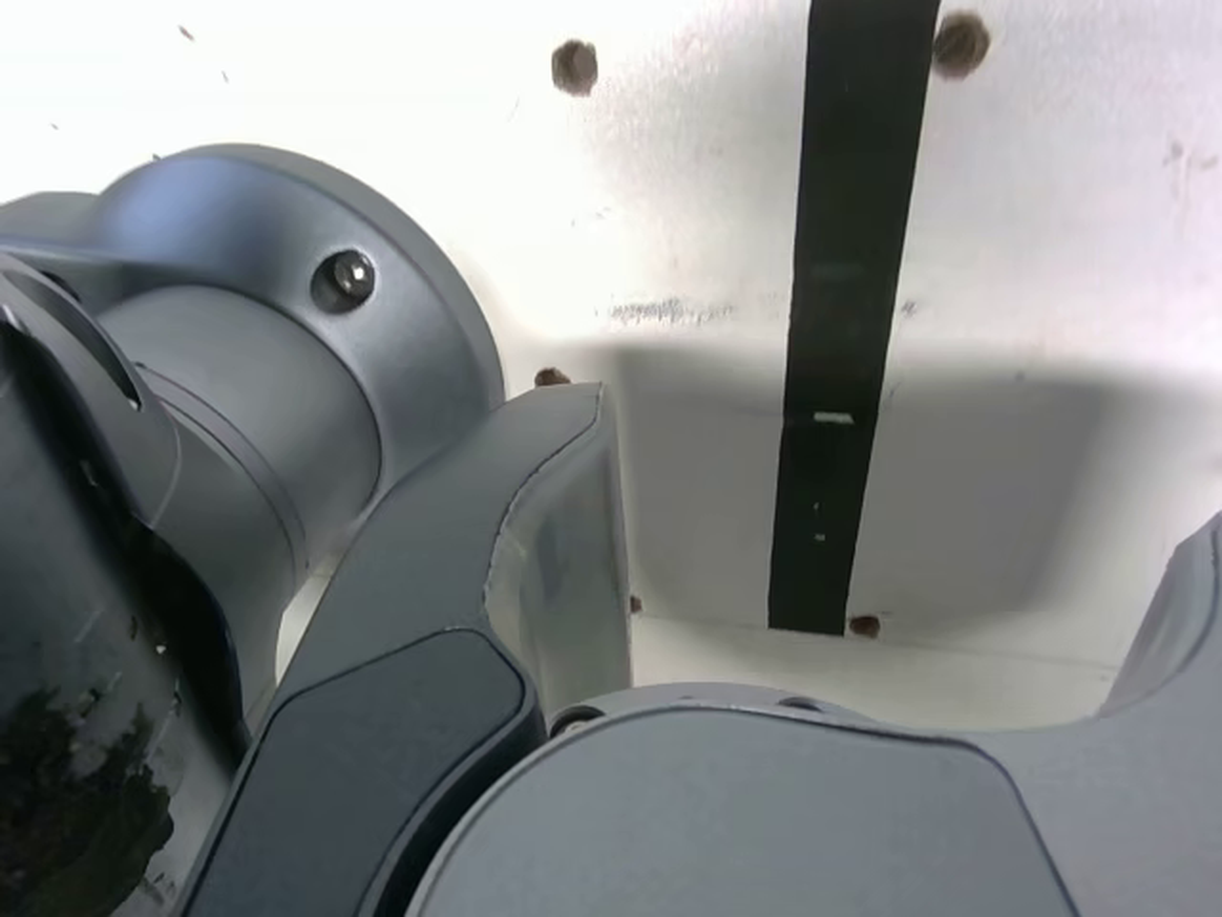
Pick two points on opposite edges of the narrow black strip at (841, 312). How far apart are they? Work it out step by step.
Actual span ~ 2.0 cm
Endpoints: (791, 305), (893, 320)
Apparent span = sqrt((893 - 791)**2 + (320 - 305)**2) = 103 px
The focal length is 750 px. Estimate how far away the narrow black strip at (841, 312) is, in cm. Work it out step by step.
Depth = focal length * actual span / apparent span = 750 * 2.0 / 103 = 14.6 cm
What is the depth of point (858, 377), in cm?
15.4
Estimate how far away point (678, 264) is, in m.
0.15
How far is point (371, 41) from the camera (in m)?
0.14
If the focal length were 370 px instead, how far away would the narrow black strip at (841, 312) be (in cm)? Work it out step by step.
Depth = focal length * actual span / apparent span = 370 * 2.0 / 103 = 7.2 cm
